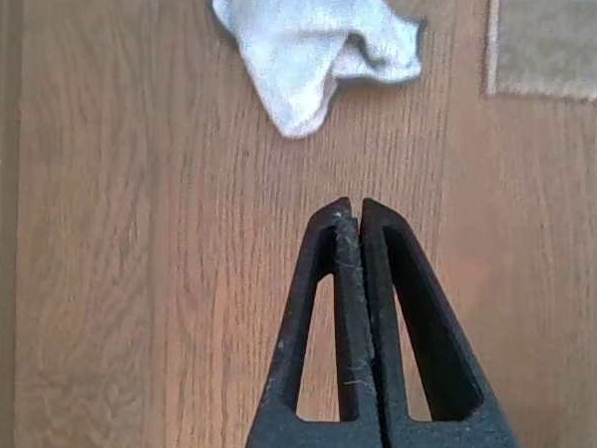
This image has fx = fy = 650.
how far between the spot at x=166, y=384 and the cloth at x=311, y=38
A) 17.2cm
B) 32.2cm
B) 32.2cm

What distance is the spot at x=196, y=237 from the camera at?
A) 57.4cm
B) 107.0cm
A) 57.4cm

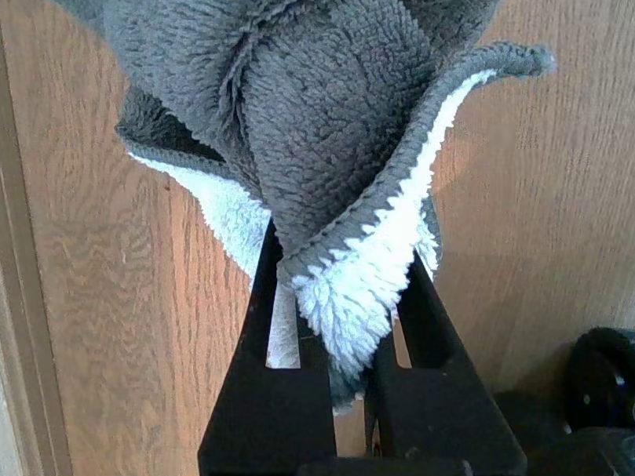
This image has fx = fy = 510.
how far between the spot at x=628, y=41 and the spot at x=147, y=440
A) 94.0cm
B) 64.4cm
B) 64.4cm

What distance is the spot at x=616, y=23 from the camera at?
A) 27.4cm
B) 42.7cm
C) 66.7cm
B) 42.7cm

